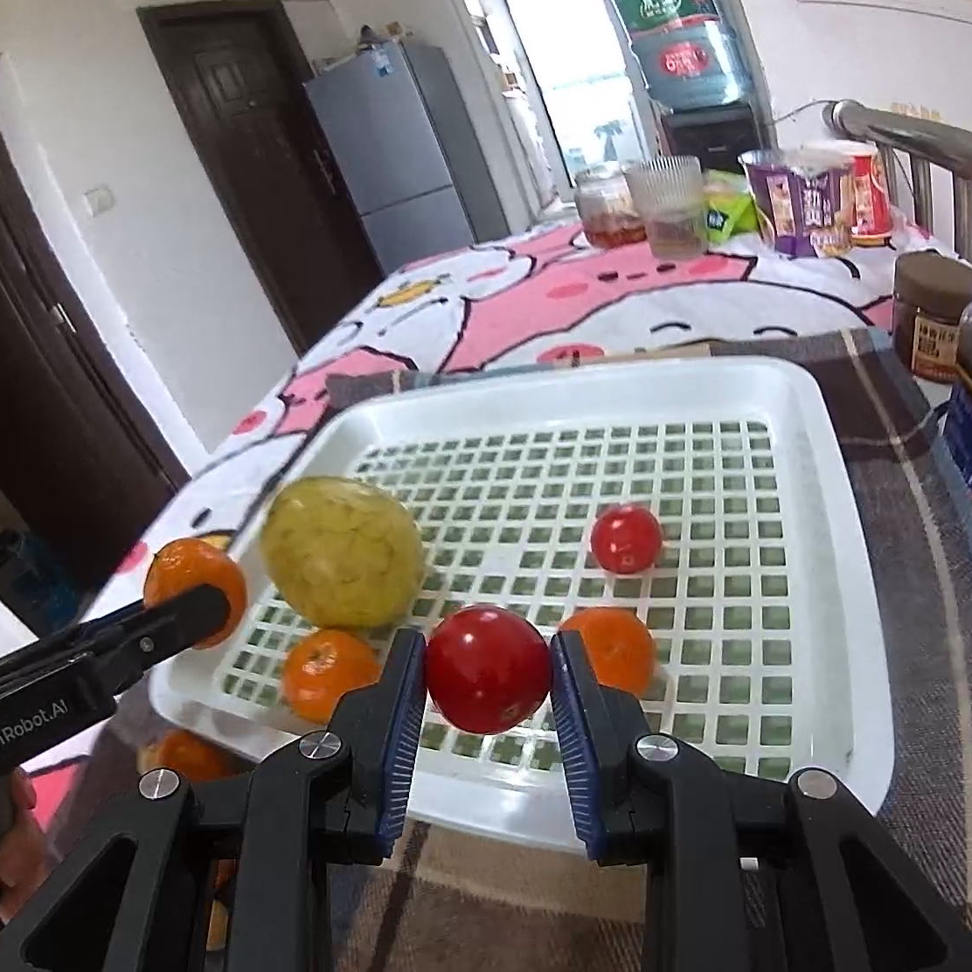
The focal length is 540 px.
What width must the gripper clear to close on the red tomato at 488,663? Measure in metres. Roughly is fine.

0.03 meters

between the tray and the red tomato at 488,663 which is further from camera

the tray

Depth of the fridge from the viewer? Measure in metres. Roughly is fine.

1.83 meters

